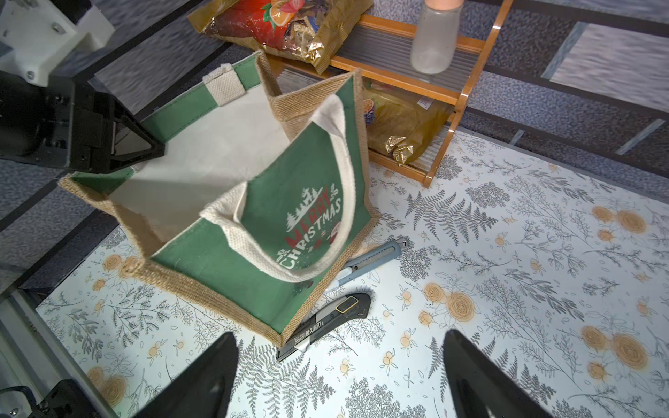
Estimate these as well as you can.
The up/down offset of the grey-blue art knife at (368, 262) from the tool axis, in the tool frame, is 16.0 centimetres down.
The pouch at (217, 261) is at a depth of 18.3 centimetres.
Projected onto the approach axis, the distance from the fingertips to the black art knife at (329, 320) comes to 18.5 centimetres.
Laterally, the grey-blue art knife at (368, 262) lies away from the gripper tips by 4.9 centimetres right.
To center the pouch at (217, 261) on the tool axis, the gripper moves 9.5 centimetres left and 2.7 centimetres down.
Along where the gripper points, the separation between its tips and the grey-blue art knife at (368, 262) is 25.2 centimetres.
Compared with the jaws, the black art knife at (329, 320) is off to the left.
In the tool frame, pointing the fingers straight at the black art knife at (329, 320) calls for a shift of 1.5 centimetres left and 20.8 centimetres down.
